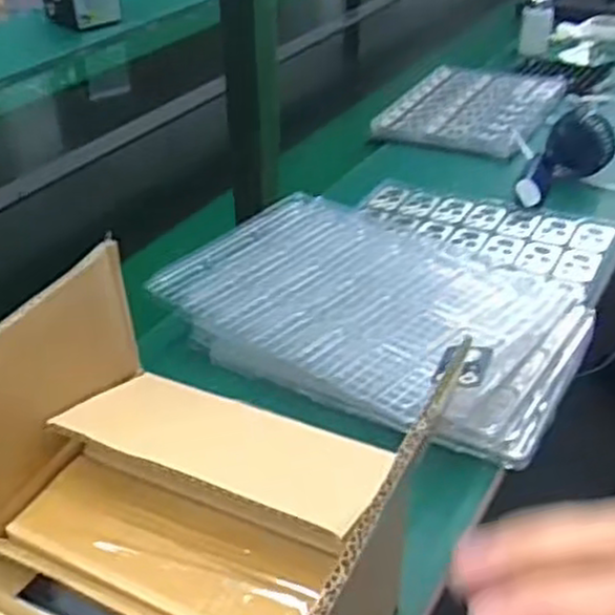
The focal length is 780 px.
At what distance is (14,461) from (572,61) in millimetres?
1388

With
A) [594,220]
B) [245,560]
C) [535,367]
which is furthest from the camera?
[594,220]

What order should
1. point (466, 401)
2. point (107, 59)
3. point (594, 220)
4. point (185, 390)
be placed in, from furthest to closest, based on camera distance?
point (107, 59), point (594, 220), point (466, 401), point (185, 390)

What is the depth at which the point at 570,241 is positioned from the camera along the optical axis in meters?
0.98

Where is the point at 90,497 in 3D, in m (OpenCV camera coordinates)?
(-0.130, 0.114, 0.455)

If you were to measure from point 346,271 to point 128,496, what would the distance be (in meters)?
0.40

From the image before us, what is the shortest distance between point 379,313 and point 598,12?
4.411 feet

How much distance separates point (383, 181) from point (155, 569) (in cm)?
78.8

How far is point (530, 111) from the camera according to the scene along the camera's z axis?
1301mm

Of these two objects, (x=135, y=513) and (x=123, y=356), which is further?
(x=123, y=356)

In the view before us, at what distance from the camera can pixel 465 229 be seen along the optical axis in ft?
3.30

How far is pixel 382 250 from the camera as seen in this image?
830 millimetres

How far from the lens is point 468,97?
1372 mm

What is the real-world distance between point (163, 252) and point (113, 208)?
1.06 m

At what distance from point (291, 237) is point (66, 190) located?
1.26 m

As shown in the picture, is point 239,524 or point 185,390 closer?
point 239,524

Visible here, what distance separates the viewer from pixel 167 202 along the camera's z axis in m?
2.06

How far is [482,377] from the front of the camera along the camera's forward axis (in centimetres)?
63.4

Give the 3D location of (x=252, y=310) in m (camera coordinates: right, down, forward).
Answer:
(-0.052, 0.003, 0.732)

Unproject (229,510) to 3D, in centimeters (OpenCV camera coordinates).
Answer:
(-4.5, 11.7, 44.2)

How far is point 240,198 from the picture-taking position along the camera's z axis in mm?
891

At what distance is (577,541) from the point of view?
0.23 meters

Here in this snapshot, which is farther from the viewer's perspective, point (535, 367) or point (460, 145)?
point (460, 145)
